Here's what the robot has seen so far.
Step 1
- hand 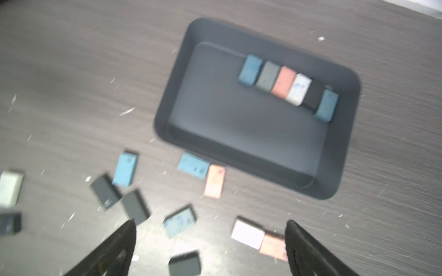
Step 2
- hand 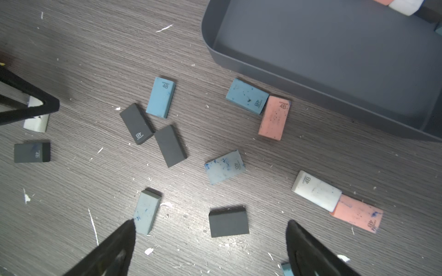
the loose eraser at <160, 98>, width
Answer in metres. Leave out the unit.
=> 0.027
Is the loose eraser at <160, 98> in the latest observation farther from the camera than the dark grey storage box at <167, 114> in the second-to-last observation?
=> no
